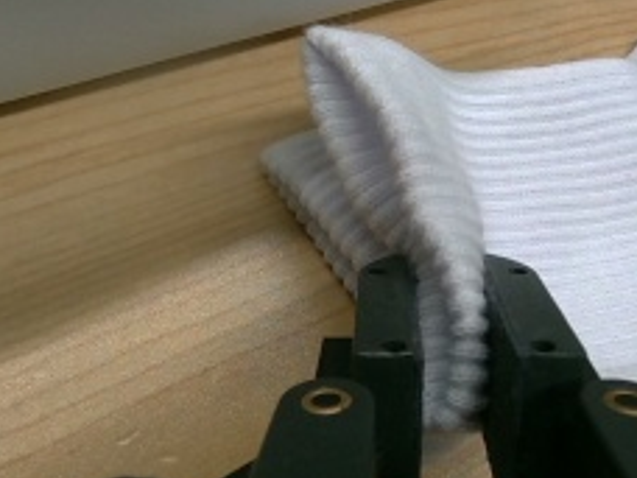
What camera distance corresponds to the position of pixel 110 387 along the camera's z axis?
0.14 m

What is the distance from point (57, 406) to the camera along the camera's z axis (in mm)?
138

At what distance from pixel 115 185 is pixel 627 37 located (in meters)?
0.21

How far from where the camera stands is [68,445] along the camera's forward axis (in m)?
0.14

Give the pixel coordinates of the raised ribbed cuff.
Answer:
(448, 216)

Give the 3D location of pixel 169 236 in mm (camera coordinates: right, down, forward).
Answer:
(-39, 0, 164)

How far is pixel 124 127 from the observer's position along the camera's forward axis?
0.18 meters

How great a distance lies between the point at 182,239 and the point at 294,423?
0.10 meters

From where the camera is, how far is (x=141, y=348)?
5.85 inches

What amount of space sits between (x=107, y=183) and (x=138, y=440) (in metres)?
0.07

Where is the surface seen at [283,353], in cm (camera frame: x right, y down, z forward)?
(-0.9, 3.0, 15.7)

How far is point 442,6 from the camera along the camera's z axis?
0.23 meters

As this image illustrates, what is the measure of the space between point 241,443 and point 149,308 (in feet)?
0.13

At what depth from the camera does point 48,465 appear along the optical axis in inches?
5.21

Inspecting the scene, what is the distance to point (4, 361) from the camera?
14.0cm
